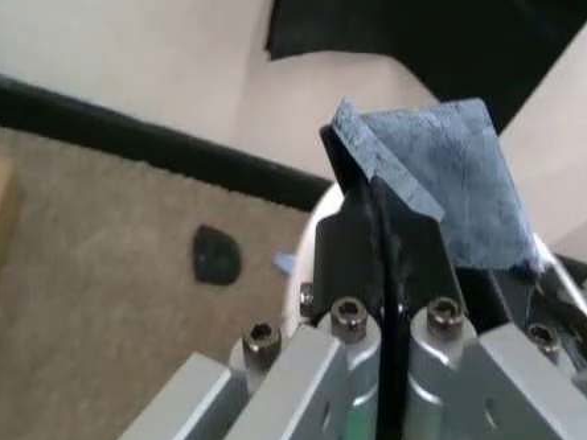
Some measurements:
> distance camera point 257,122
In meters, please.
Looks like 0.522m.
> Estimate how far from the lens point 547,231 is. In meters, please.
Its depth is about 0.705m.
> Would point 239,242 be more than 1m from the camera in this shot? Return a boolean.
false
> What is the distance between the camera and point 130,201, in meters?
Its depth is about 0.517m.
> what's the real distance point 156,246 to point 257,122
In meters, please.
That's roughly 0.159m.
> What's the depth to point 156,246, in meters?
Looks like 0.505m.
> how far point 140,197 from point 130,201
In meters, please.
It's about 0.013m.
